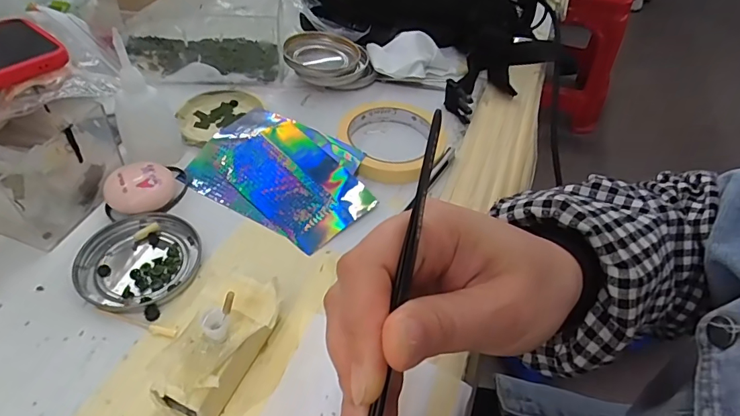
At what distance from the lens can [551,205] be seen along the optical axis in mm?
232

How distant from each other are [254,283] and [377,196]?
0.444 feet

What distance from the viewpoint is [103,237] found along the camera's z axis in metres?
0.33

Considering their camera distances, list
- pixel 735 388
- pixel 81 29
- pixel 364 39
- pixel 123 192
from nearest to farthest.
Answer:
pixel 735 388, pixel 123 192, pixel 81 29, pixel 364 39

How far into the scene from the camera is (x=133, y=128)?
14.48 inches

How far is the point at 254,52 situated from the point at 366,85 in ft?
0.44

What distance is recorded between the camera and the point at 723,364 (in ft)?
0.76

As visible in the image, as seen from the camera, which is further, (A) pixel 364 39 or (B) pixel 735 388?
(A) pixel 364 39

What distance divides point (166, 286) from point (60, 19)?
0.25 metres

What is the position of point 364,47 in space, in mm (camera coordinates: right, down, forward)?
(-6, -178, 514)

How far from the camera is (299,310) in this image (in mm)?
307

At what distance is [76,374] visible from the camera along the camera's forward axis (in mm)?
271

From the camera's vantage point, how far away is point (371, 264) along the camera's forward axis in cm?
15.4

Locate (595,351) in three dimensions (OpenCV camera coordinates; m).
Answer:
(0.112, 0.071, 0.229)

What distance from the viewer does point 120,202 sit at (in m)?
0.34

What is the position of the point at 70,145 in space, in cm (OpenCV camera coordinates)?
(-20.3, -4.3, 31.5)

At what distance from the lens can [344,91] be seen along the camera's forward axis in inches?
19.25

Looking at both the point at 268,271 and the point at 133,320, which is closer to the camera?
the point at 133,320

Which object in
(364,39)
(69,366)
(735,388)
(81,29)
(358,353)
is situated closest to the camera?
(358,353)

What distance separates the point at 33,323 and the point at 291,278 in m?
0.16

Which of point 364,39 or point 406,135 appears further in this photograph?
point 364,39

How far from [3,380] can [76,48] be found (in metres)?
0.26

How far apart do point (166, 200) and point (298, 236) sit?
104mm
